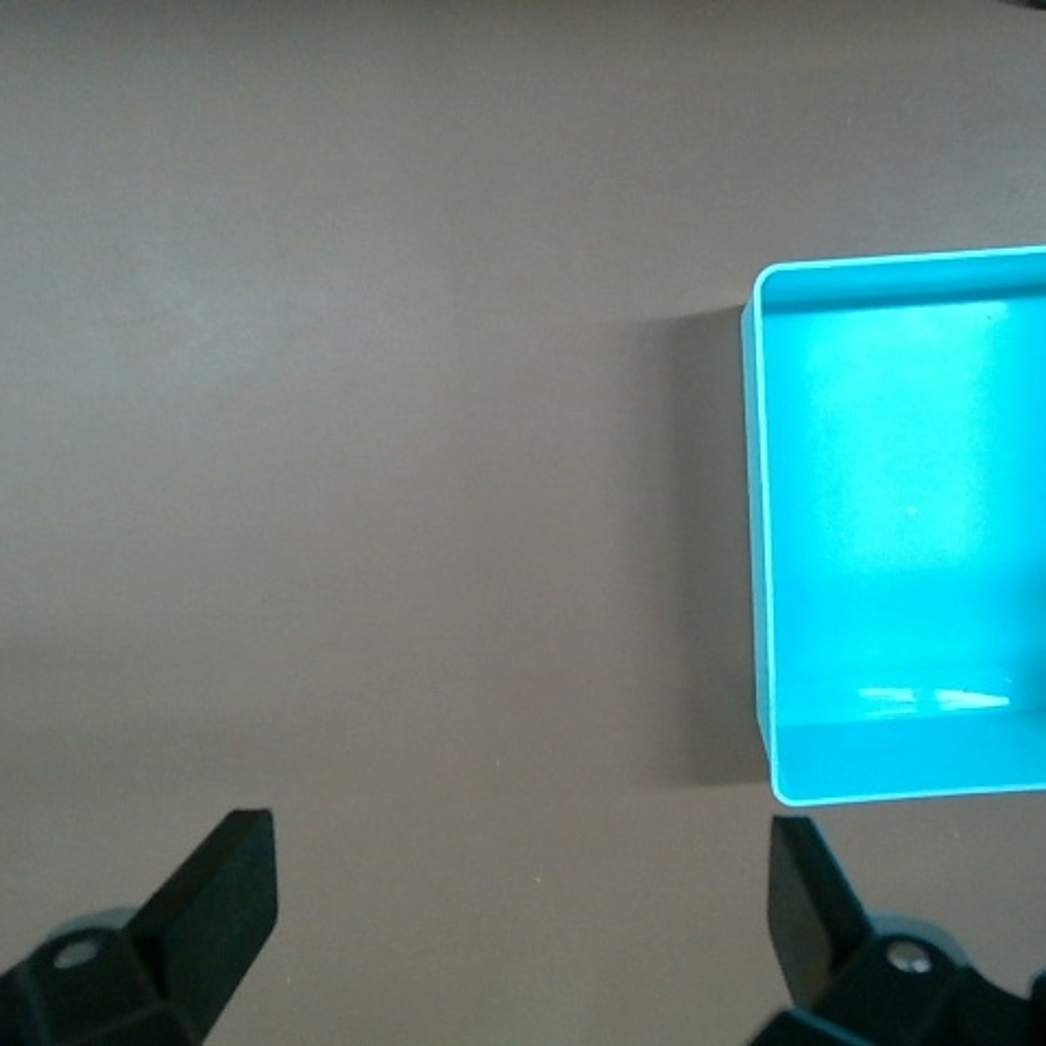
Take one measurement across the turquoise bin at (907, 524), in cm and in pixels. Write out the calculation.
Real size ≈ 32.2 cm
Edge pixels: (963, 251), (982, 791)
Size in the image = sqrt((982 - 963)^2 + (791 - 251)^2) = 540 px
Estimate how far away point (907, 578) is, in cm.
59.3
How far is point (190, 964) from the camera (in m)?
0.117
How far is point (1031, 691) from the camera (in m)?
0.604
